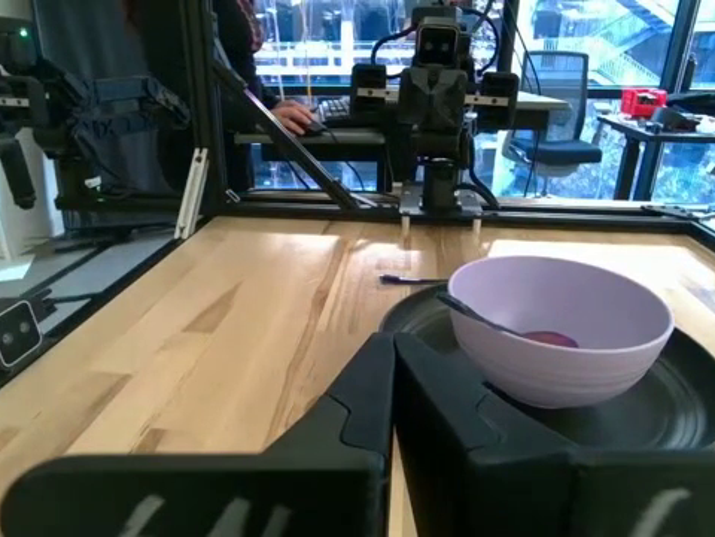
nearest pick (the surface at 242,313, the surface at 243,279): the surface at 242,313
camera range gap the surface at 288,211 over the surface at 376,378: 27.6 inches
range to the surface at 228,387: 14.9 inches
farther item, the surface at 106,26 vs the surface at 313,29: the surface at 313,29
